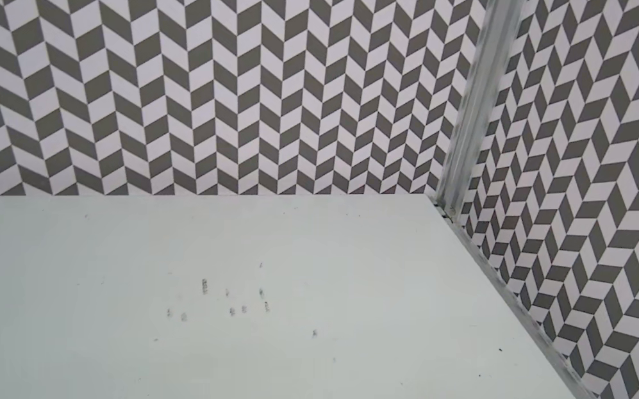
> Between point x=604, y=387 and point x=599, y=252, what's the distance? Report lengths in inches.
~5.0in
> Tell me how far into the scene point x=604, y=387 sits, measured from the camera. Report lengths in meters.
~0.384m
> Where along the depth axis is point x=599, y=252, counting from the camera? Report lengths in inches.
~15.8in
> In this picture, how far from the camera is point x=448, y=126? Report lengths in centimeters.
~62.0cm
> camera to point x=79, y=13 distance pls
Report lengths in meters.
~0.461m
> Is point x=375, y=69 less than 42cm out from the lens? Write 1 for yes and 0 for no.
0
